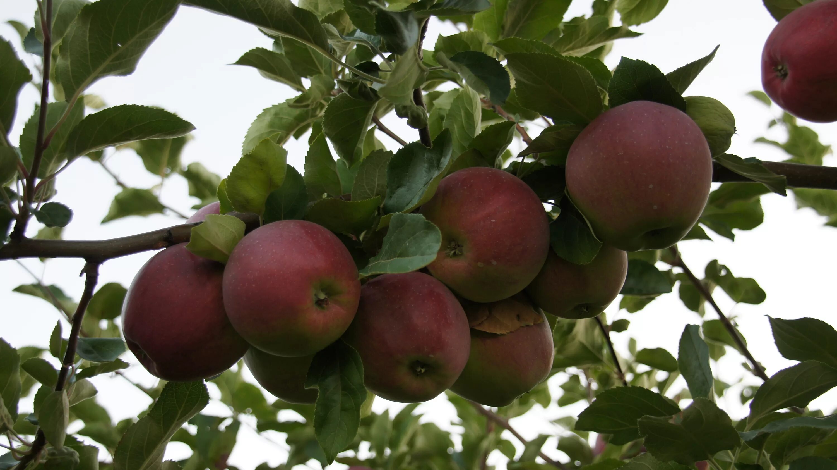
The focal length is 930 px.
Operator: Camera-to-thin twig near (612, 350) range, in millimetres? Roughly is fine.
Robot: 673 mm
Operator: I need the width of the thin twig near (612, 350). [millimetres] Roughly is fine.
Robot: 4 mm
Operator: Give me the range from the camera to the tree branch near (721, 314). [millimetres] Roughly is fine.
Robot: 681 mm
